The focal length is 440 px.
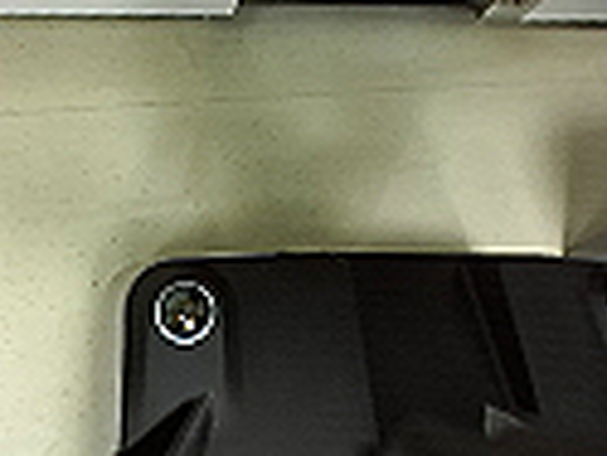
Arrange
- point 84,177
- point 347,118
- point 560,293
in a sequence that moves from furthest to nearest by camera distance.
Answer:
point 347,118 → point 84,177 → point 560,293

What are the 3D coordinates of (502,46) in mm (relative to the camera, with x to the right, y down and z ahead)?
(473, -436, 1083)

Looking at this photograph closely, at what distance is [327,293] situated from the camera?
463 millimetres

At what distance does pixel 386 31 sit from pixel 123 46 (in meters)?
0.559

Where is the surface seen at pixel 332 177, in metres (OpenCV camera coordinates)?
(0.055, -0.099, 0.858)

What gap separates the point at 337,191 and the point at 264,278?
17.11 inches

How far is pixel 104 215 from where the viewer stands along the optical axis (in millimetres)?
708

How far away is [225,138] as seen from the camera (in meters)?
0.808

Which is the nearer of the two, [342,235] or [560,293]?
[560,293]

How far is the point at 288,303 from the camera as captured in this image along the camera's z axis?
0.449 m

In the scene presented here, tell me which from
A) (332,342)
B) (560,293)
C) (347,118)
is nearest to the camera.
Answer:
(332,342)

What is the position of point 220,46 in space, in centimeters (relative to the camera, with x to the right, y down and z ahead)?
(-16.1, -35.5, 84.9)

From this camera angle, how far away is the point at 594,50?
117.7 cm

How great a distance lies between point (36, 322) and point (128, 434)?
15.00 inches

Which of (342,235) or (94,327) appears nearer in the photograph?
(94,327)

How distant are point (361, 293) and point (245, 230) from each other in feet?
1.016

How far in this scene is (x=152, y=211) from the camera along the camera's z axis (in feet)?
2.404

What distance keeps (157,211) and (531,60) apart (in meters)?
0.956

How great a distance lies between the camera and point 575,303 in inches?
22.43

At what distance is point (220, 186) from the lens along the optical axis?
0.781m

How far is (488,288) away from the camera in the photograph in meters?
0.559

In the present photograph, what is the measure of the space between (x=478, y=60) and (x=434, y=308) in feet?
2.428

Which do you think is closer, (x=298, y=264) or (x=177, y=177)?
(x=298, y=264)
